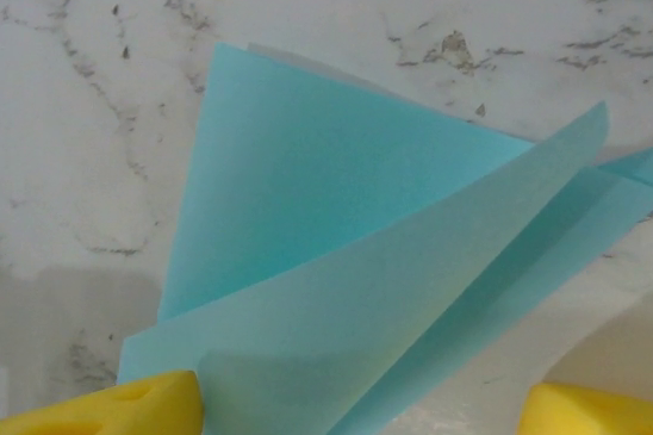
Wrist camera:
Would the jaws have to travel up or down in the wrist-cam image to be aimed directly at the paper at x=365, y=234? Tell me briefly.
Up, toward the paper.
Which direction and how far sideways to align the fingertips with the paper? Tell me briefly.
I'd say 0.1 centimeters to the left.
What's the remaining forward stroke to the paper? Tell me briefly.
1.2 centimeters along the approach axis.
